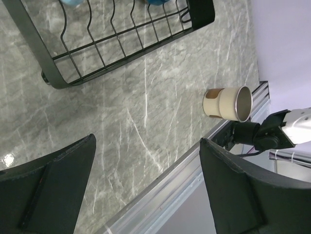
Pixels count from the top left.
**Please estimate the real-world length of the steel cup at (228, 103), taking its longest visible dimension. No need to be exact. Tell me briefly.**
It's about 4 inches long.

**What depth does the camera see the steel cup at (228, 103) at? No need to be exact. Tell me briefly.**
It's about 15 inches away.

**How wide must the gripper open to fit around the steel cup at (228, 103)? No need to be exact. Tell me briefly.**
Probably around 3 inches.

